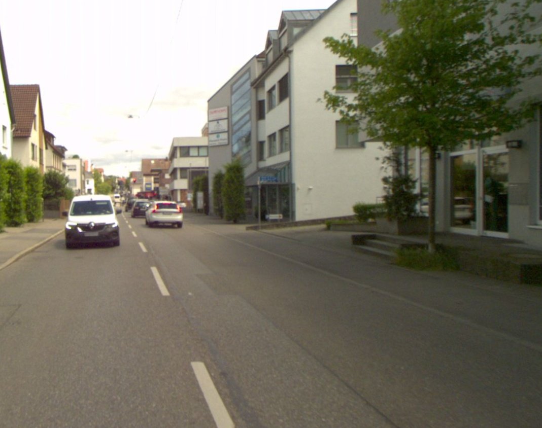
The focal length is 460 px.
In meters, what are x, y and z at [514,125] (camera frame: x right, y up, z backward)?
(4.59, 1.80, -11.17)

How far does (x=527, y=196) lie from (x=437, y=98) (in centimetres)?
359

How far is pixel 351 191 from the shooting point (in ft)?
96.4

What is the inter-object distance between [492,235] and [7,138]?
27.4m

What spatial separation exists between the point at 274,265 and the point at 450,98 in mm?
5445

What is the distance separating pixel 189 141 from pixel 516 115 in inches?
2700

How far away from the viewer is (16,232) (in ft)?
63.9

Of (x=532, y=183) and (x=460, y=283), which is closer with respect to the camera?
(x=460, y=283)

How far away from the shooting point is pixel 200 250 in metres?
15.0

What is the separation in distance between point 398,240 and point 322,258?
2.05 m

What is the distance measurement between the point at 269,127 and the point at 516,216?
77.5 feet

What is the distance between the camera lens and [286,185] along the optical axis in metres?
31.0

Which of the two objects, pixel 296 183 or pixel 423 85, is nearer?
pixel 423 85

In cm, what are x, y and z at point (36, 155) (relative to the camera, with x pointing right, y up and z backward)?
(-2129, 536, -3836)

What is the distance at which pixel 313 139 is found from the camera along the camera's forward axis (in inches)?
1128

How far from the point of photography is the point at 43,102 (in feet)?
134

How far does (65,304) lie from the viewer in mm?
6890

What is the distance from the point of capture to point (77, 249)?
1470 cm

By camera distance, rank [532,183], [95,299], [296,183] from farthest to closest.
[296,183]
[532,183]
[95,299]

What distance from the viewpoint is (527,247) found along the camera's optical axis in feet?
39.4

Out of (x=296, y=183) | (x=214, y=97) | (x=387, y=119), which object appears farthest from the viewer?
(x=214, y=97)

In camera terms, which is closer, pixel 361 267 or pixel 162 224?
pixel 361 267

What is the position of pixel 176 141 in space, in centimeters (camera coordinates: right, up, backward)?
(-1608, 1217, -7667)
